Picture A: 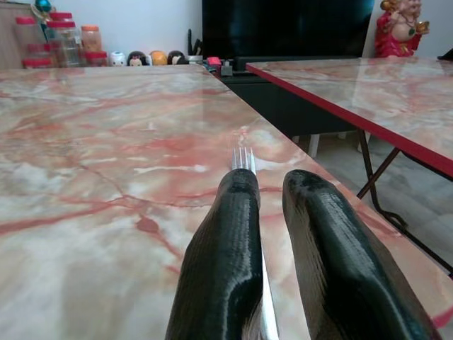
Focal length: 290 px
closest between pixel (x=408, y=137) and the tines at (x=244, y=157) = tines at (x=244, y=157)
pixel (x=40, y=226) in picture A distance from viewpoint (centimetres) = 22.1
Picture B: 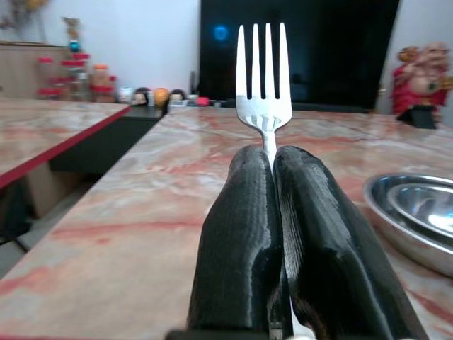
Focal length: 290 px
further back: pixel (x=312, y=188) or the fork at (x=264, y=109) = fork at (x=264, y=109)
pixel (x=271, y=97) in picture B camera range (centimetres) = 12.4
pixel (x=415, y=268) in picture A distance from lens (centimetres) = 19.2
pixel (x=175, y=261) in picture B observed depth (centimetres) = 26.6
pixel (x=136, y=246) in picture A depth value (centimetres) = 20.4
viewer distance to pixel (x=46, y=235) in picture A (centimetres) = 21.2
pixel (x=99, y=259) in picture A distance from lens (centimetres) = 19.2
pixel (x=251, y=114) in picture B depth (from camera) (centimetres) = 12.1
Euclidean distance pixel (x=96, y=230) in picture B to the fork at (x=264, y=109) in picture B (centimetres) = 26.1
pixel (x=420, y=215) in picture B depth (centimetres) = 29.8
